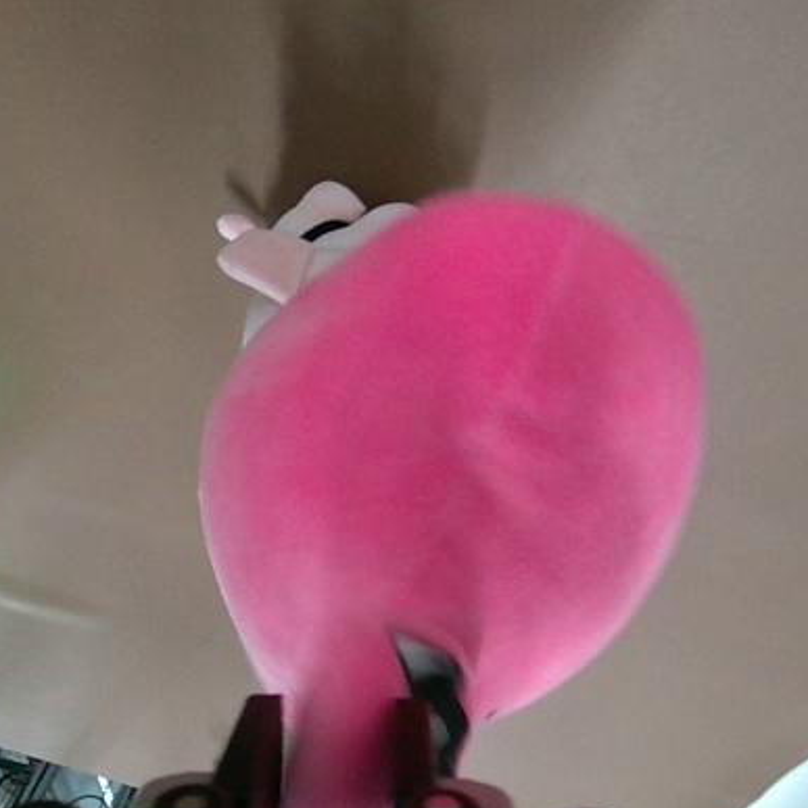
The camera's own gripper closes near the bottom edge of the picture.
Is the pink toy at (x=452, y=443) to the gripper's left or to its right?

right

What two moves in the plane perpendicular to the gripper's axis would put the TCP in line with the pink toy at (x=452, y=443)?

0.9 inches to the right, 2.7 inches up

